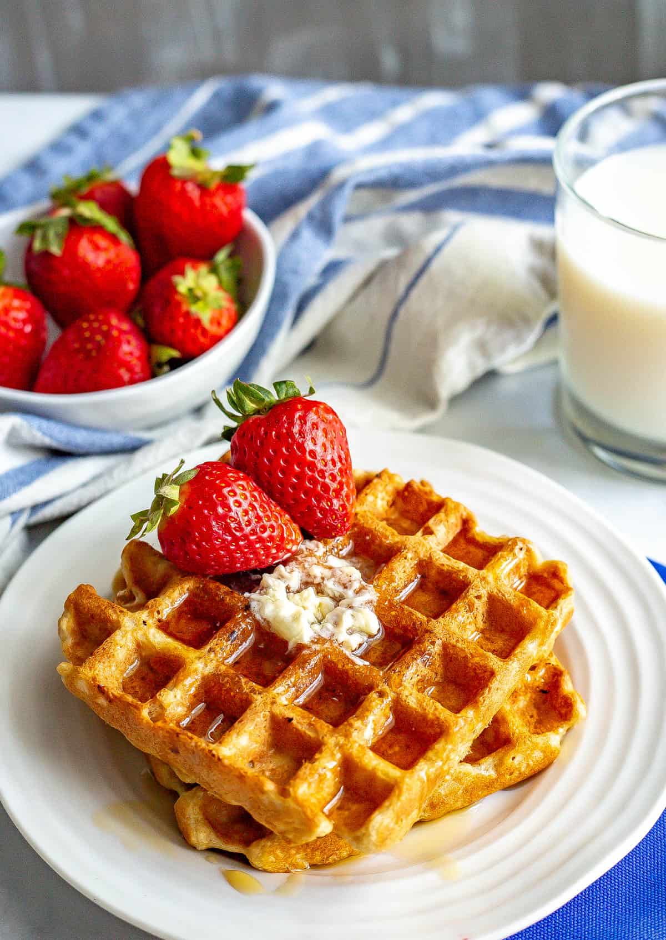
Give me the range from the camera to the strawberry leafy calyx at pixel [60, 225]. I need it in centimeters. 54.6 cm
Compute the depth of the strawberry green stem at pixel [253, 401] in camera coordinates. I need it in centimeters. 45.4 cm
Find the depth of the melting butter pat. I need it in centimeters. 44.1 cm
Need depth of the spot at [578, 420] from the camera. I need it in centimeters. 55.8 cm
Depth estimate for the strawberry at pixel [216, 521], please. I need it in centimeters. 43.3 cm
